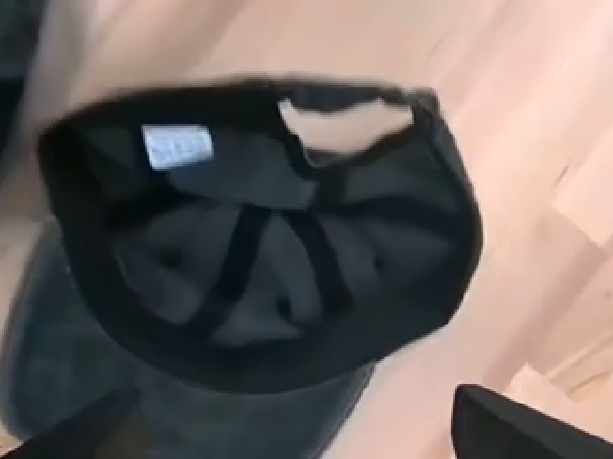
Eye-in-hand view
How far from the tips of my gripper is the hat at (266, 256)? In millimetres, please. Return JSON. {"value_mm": 222}
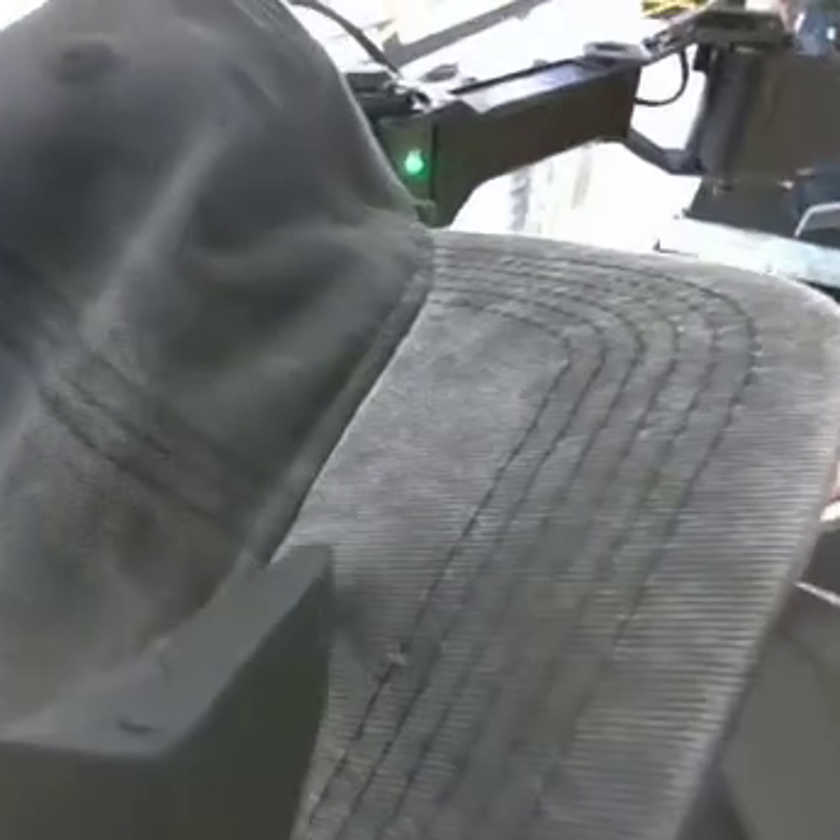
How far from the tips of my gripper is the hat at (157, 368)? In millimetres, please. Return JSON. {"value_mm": 68}
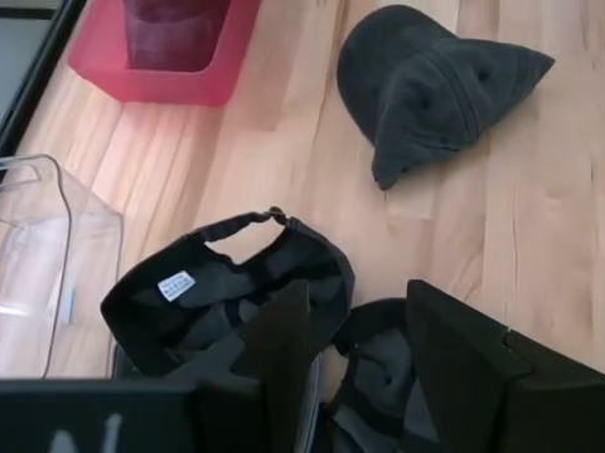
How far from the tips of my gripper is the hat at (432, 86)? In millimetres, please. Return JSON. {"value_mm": 311}
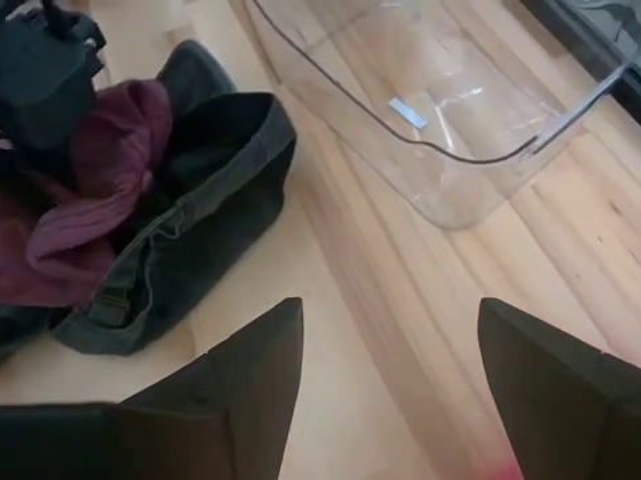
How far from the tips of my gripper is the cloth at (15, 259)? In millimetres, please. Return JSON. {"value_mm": 255}
